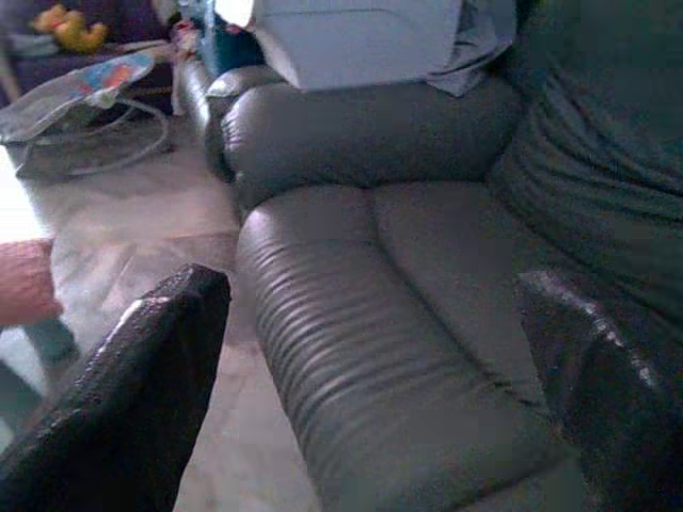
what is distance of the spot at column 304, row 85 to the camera 0.784 metres
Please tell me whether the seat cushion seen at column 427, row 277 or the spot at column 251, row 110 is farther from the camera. The spot at column 251, row 110
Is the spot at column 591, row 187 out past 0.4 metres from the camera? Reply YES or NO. YES
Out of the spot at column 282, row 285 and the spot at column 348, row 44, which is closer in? The spot at column 282, row 285
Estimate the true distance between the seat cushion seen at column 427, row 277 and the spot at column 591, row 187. 0.284 metres
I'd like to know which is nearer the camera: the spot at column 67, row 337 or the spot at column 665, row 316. The spot at column 665, row 316
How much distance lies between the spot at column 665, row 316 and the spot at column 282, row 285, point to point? 0.507 metres
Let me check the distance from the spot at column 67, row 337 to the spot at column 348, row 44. 0.906 metres
